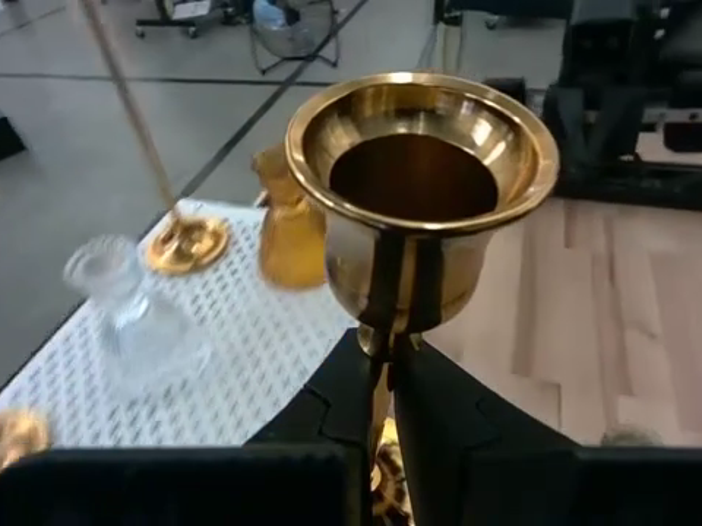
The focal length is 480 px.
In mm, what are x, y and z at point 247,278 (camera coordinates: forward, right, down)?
(358, -78, 12)

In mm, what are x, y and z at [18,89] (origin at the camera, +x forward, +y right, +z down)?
(3381, -2438, -1269)

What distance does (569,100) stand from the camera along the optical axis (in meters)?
0.38

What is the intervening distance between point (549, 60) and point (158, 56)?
2838 millimetres

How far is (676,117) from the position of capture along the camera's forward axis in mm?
377

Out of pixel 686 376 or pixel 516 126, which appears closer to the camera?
pixel 516 126

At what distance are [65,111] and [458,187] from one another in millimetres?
3660

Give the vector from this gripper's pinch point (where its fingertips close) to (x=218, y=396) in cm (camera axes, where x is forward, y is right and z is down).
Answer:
(17.5, -8.8, 6.1)

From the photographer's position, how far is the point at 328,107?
88mm

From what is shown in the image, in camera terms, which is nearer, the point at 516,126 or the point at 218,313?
the point at 516,126

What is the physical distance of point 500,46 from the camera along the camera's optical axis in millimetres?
3233

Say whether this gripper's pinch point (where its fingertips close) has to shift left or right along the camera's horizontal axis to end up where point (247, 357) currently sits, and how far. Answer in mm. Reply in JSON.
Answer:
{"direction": "left", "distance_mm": 74}

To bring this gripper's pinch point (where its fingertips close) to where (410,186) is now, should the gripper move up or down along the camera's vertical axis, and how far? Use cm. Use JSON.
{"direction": "up", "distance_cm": 3.6}

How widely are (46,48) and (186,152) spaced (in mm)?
2575

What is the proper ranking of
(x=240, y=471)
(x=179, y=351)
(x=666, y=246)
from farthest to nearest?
(x=666, y=246) > (x=179, y=351) > (x=240, y=471)

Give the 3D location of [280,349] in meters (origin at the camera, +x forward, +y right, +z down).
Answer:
(0.306, -0.046, 0.056)

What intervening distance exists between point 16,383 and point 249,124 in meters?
2.56

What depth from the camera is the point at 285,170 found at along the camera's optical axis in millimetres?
301

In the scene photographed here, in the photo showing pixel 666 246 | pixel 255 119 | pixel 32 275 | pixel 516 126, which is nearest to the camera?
pixel 516 126

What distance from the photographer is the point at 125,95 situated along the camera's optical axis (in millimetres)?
304

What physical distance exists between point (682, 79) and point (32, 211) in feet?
8.60

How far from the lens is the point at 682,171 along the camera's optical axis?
578mm

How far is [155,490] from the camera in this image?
0.116 feet

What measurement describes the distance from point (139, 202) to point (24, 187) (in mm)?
749

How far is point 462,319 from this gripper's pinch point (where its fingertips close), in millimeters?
388

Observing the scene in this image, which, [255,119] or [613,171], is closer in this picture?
[613,171]

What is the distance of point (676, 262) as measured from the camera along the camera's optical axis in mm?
508
